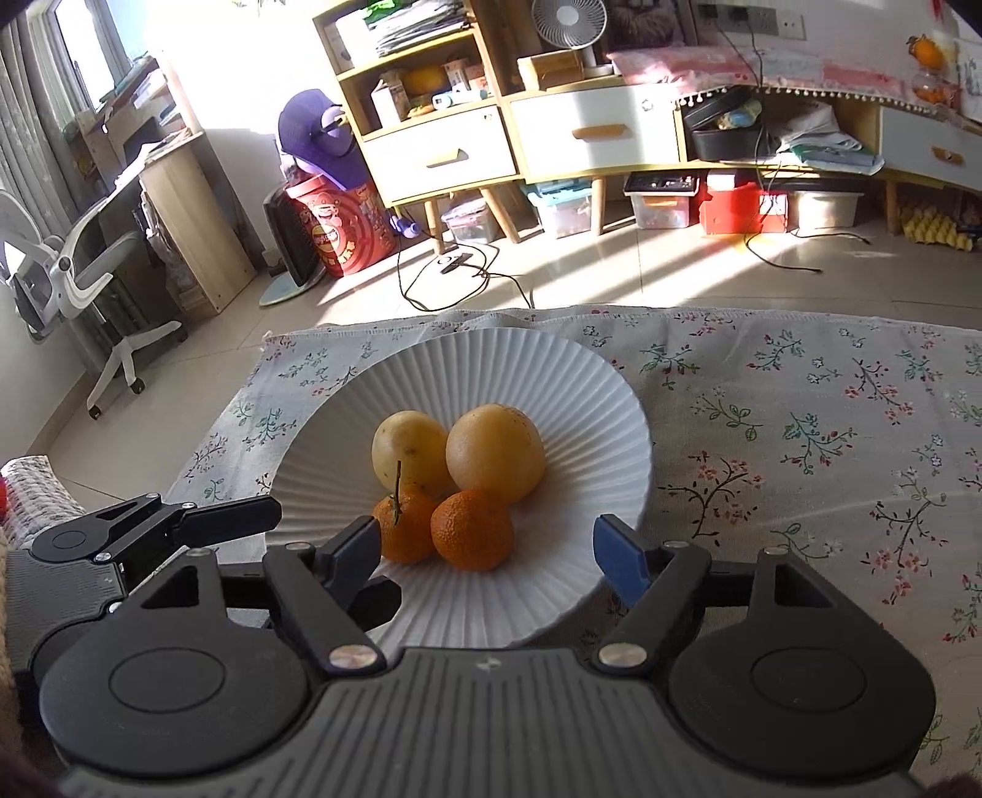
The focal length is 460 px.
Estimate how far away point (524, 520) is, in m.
0.170
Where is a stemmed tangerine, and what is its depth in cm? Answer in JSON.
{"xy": [402, 528], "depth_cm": 15.9}
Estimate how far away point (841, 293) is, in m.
0.553
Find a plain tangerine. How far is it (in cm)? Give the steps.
Position in the image: (471, 531)
Endpoints: (465, 489), (480, 572)
Apparent size = √((480 - 465)² + (572 - 489)²) = 84 px
Actual size ≈ 2.9 cm
Depth = focal length · actual size / apparent size = 460 · 2.9 / 84 = 15.9 cm
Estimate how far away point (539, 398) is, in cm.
20.1
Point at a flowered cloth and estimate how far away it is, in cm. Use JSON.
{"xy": [798, 430], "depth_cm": 16.7}
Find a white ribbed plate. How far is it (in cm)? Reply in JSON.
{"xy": [491, 350], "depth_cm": 22.1}
